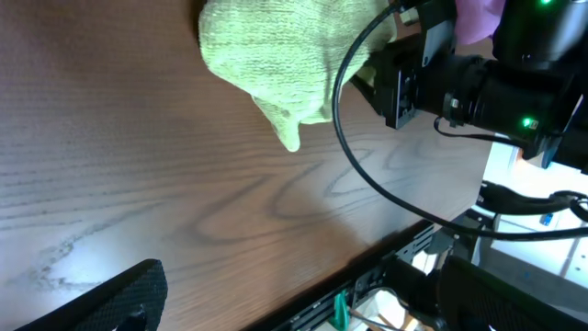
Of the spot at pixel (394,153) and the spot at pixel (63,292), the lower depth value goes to the spot at pixel (63,292).
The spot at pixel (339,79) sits 27.8 cm from the camera.
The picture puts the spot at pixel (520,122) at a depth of 21.8 cm.
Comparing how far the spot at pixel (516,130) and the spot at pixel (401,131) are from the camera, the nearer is the spot at pixel (516,130).
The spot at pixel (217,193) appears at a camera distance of 29.3 cm.
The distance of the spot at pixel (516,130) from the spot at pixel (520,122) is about 0.6 cm.
